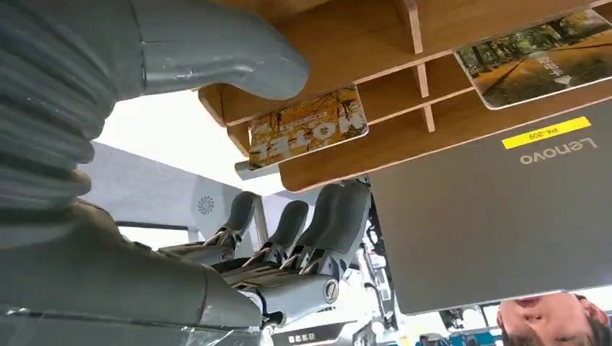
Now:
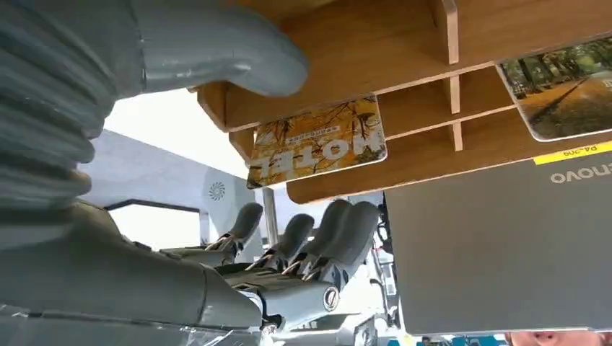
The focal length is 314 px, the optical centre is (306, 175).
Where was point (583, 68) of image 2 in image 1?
[522, 50]
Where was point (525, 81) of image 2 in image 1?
[477, 64]
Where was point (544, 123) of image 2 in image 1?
[494, 95]
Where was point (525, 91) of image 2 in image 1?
[478, 71]
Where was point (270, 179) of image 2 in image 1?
[270, 160]
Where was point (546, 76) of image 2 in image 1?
[494, 58]
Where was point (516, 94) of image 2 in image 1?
[471, 75]
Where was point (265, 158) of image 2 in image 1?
[263, 144]
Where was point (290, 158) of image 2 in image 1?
[285, 141]
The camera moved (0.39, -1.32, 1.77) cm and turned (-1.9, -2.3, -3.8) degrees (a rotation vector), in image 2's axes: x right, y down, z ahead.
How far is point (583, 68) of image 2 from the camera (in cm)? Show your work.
Same point in image 1: (522, 50)
Lens distortion: small
Corrected for the turn = (522, 50) rotated by (1.9, 2.3, 3.8) degrees = (553, 50)
Parallax in x = 553 − 583 = -30 px
Pixels from centre = 553 − 306 = 247 px
Depth = (focal length × move right − pixels from centre × move ahead) / parallax = (314 × 0.39 − 247 × 1.77) / (-30) = (122.46 − 437.19) / (-30) = -314.73 / (-30) = 10.5 cm
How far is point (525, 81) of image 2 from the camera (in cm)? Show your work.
Same point in image 1: (477, 64)
Lens distortion: small
Corrected for the turn = (477, 64) rotated by (1.9, 2.3, 3.8) degrees = (504, 62)
Parallax in x = 504 − 525 = -21 px
Pixels from centre = 504 − 306 = 198 px
Depth = (focal length × move right − pixels from centre × move ahead) / parallax = (314 × 0.39 − 198 × 1.77) / (-21) = (122.46 − 350.46) / (-21) = -228 / (-21) = 10.9 cm
